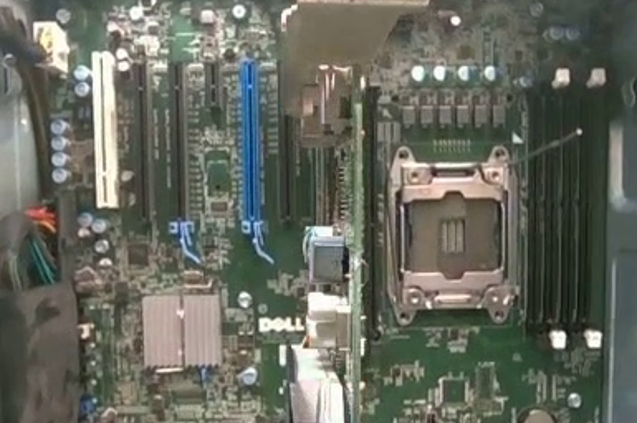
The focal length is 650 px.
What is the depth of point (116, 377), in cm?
38.3
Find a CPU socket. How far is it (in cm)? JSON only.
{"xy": [450, 210], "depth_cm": 37.6}
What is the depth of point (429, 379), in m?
0.386
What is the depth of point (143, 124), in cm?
36.9
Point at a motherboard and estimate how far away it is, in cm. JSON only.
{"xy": [204, 215], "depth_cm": 37.8}
